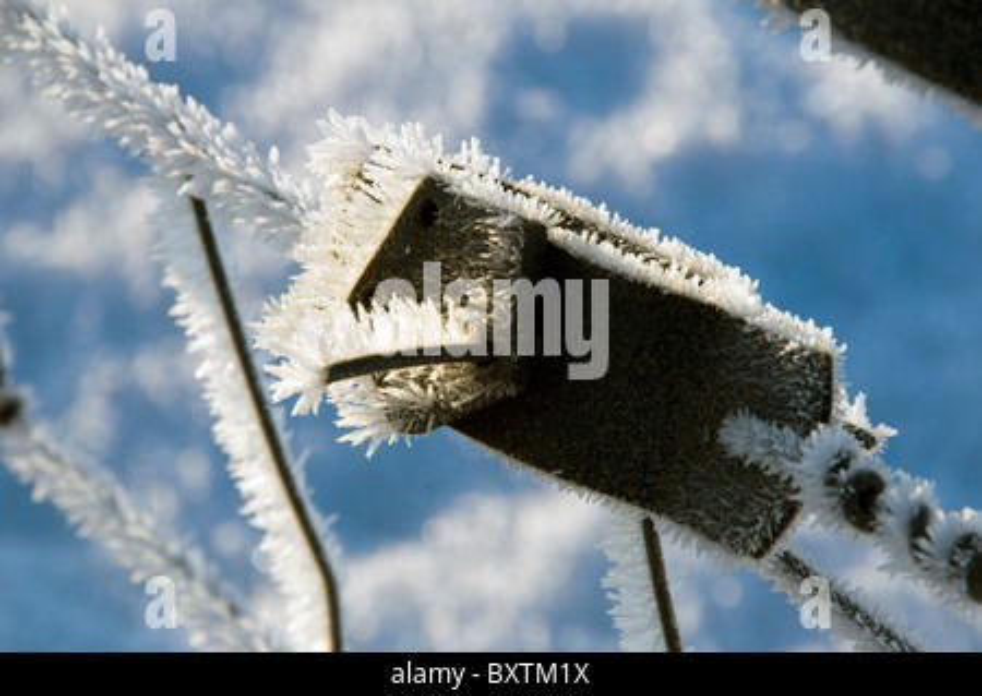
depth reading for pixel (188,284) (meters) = 0.172
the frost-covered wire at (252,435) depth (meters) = 0.164
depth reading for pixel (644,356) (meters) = 0.193
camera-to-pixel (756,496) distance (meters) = 0.190
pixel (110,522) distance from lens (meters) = 0.144
